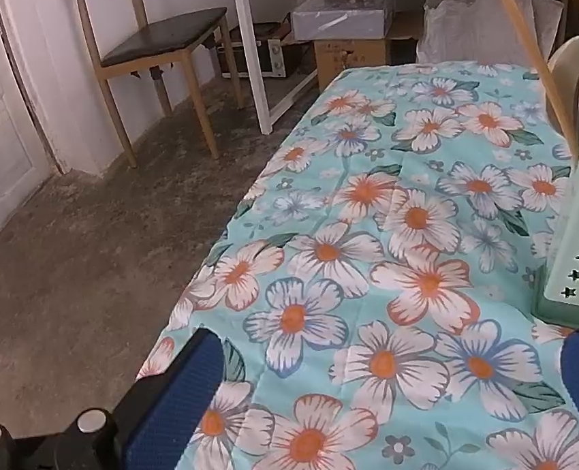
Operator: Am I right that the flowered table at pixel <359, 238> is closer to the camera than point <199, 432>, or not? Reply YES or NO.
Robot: NO
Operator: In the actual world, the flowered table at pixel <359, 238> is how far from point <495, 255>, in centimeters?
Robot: about 10.0 cm
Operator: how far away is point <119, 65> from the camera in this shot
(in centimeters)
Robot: about 114.1 cm
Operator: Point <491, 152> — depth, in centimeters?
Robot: about 34.6 cm
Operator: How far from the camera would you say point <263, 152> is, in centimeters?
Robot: about 133.1 cm
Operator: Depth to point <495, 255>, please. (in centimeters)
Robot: about 27.4 cm
